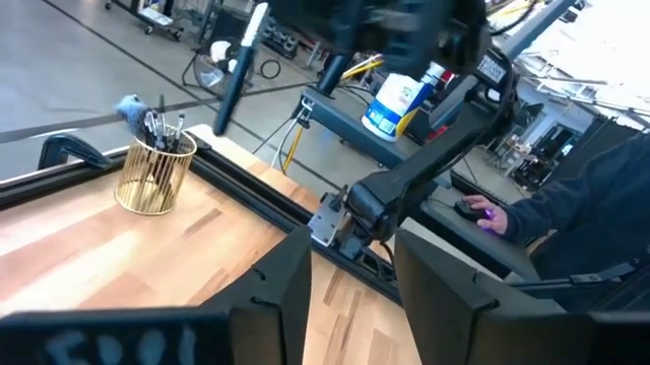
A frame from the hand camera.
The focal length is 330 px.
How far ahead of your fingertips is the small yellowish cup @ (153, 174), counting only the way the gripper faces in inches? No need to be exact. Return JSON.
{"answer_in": 12}
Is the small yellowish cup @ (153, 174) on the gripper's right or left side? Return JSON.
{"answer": "left"}
